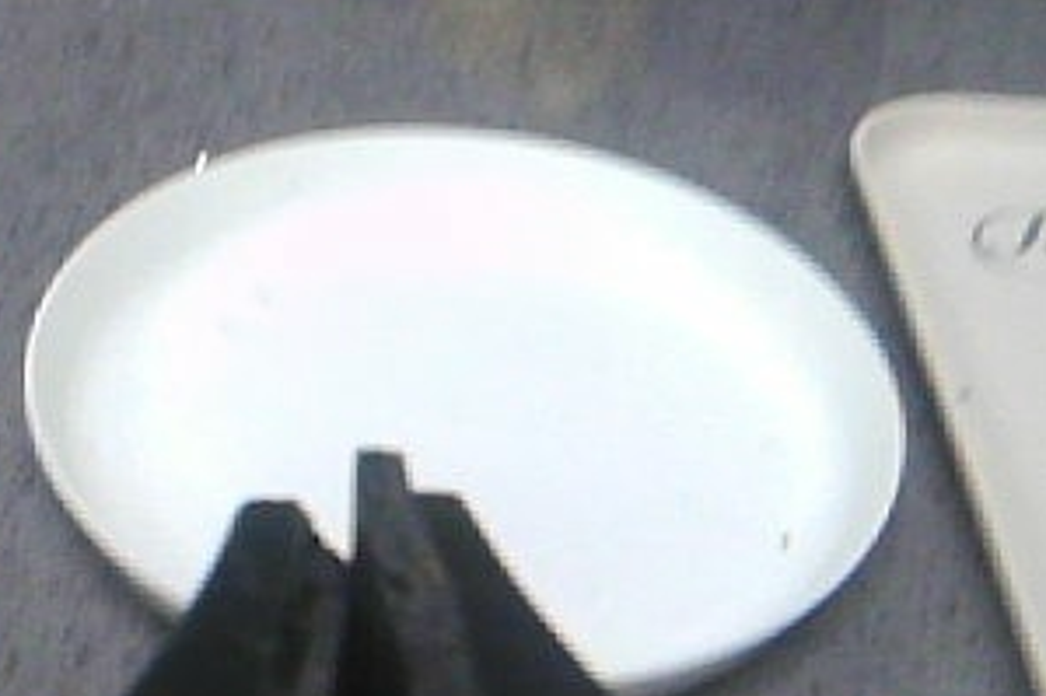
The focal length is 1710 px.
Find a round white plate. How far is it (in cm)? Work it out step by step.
Location: (592, 351)
Edge pixels: (41, 313), (897, 476)
Apparent span = √((897 - 41)² + (476 - 313)²) = 871 px
Physical span ≈ 18.6 cm
Depth = focal length · physical span / apparent span = 1710 · 18.6 / 871 = 36.5 cm
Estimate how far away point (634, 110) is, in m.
0.503
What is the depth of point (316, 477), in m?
0.368
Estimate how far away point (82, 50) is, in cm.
52.2
